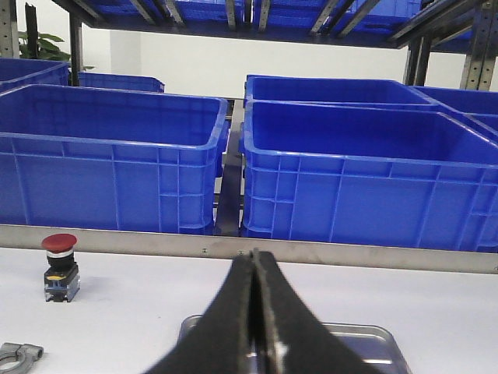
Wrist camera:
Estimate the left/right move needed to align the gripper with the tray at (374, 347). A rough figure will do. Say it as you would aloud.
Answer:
thirteen centimetres right
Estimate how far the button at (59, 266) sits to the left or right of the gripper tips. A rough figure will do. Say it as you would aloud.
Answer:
twenty-three centimetres left
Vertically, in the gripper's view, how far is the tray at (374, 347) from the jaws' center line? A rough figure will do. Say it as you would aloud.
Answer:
twenty-five centimetres down
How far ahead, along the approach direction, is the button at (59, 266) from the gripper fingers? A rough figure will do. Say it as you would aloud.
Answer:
twenty-nine centimetres
